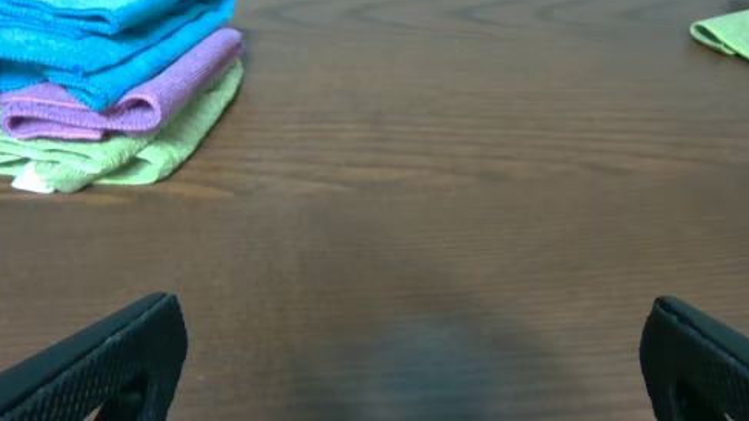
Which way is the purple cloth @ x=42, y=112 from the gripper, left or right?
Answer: left
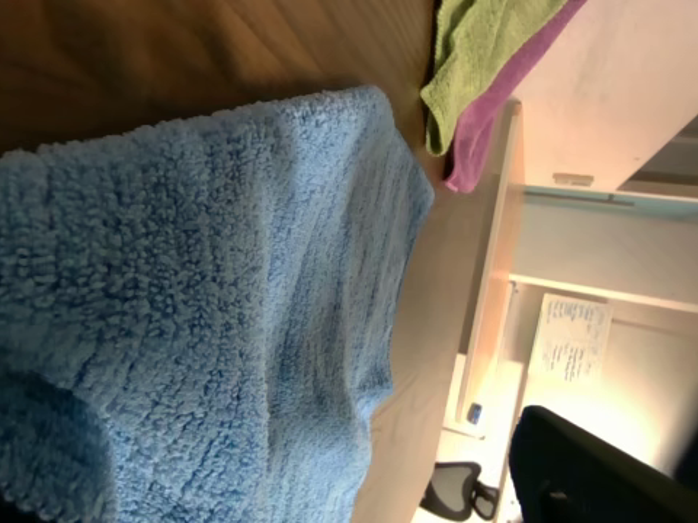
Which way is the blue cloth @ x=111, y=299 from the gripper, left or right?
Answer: left
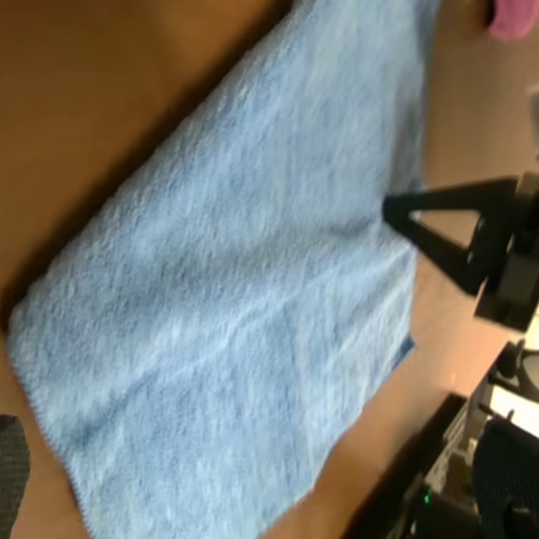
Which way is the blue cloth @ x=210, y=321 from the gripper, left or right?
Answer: left
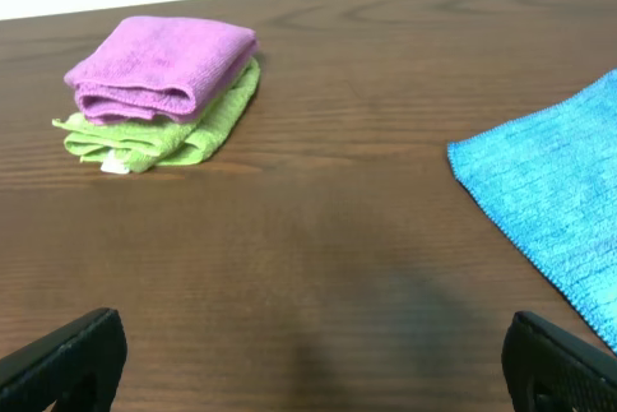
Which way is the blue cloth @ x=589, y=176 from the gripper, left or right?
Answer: right
